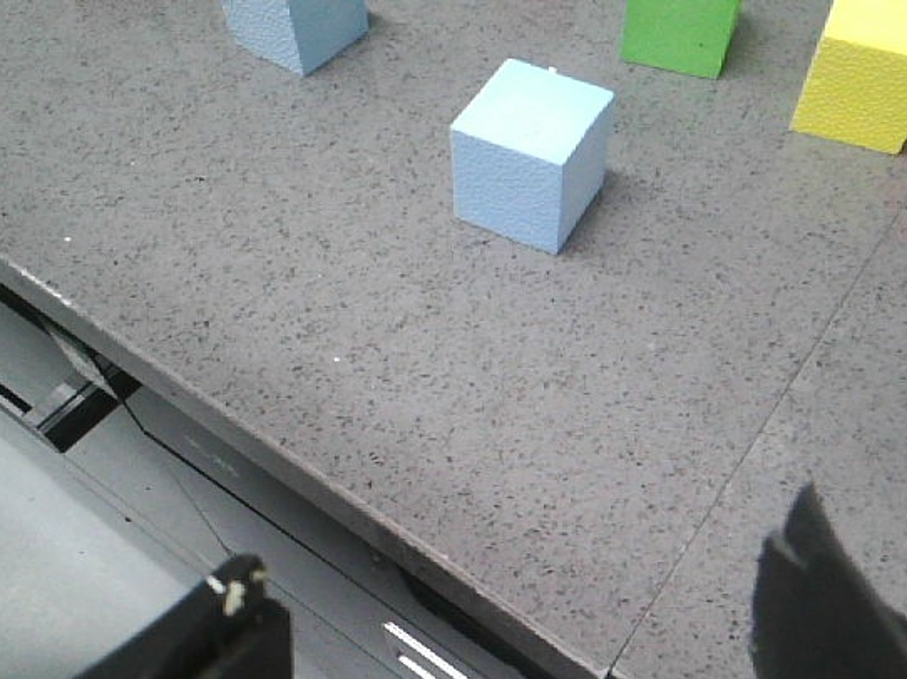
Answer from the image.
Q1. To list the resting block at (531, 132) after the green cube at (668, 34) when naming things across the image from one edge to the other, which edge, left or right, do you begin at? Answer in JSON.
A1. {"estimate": "right"}

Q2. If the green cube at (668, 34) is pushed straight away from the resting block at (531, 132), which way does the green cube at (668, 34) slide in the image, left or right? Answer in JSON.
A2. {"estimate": "right"}

